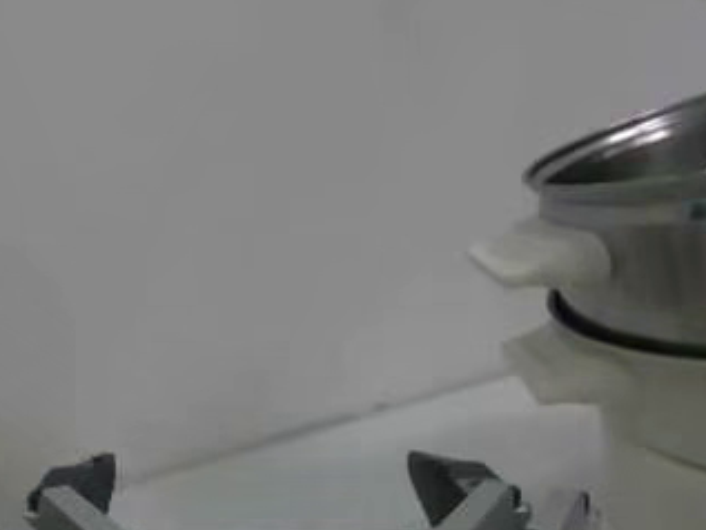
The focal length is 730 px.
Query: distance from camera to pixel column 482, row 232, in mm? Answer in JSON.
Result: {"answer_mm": 708}
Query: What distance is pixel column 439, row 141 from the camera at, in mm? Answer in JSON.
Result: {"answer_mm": 688}
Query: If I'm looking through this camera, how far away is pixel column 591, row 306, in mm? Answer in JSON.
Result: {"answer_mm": 358}
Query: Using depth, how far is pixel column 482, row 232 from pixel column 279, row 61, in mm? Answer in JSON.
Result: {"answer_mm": 243}
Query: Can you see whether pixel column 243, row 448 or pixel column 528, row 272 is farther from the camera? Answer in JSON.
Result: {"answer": "pixel column 243, row 448"}
